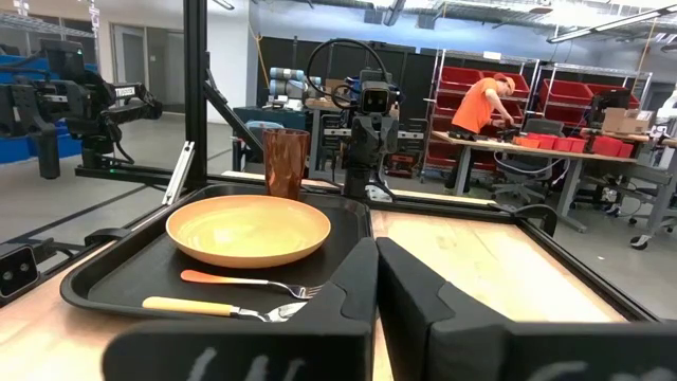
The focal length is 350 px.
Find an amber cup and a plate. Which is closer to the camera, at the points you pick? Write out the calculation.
Amber cup: pixel (286, 142), depth ≈ 63.4 cm
Plate: pixel (240, 232), depth ≈ 56.6 cm
Depths: 56.6 < 63.4
Closer: plate
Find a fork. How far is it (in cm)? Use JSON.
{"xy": [302, 292], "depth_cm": 42.4}
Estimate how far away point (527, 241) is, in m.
0.66
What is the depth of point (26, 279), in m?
0.37
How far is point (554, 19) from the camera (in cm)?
419.6
